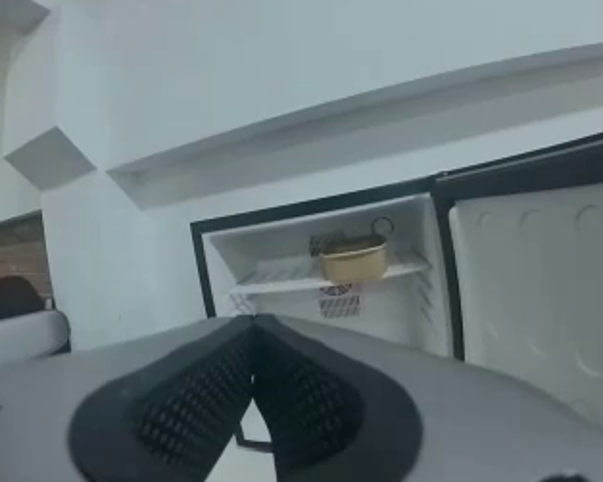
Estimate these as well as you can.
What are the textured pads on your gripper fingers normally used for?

They help grip objects firmly so they don't slip.

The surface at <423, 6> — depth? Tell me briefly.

The surface at <423, 6> is at a depth of 58 centimetres.

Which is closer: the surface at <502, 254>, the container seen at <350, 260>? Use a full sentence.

In the comparison between the surface at <502, 254> and the container seen at <350, 260>, the closer to the camera is the surface at <502, 254>.

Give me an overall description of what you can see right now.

The view is tilted and shows pale walls with a recessed ledge, and an open, dark-edged white compartment that looks like a small fridge. A yellowish tin with a ring sticking up from it sits on the shelf inside. Two dark gripper fingers with textured pads are in the foreground.

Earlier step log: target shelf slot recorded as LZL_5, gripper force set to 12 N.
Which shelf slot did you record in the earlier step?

Slot LZL_5

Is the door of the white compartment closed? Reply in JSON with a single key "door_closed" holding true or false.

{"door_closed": false}

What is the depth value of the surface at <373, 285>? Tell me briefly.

The surface at <373, 285> sits 64 centimetres from the camera.

